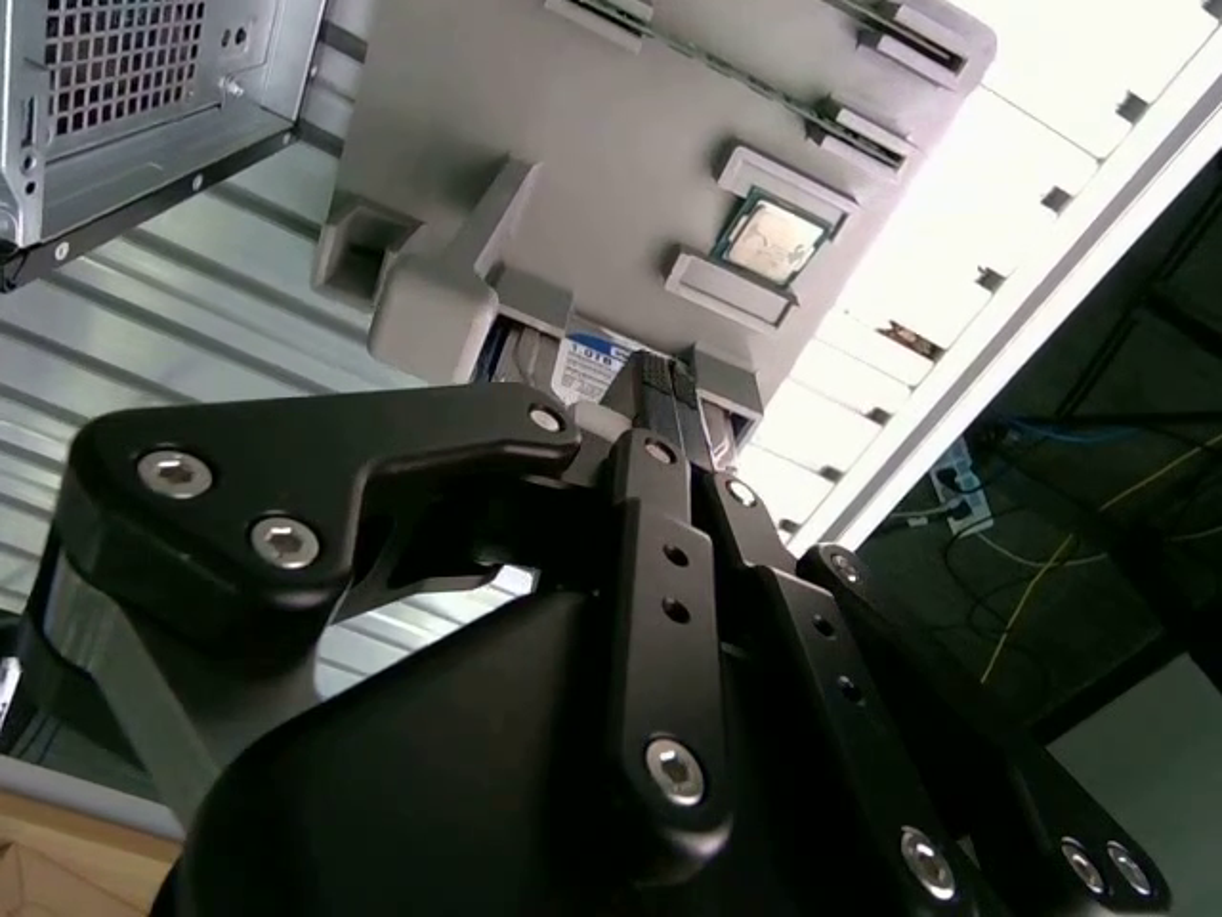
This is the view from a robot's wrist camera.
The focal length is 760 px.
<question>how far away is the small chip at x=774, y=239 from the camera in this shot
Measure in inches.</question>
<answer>12</answer>
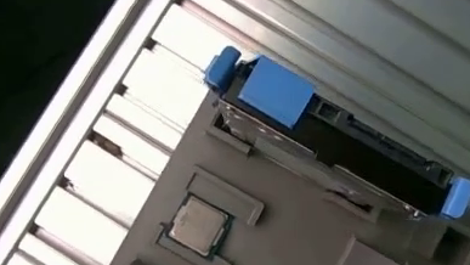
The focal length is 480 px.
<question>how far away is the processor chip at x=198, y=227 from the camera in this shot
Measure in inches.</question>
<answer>13</answer>
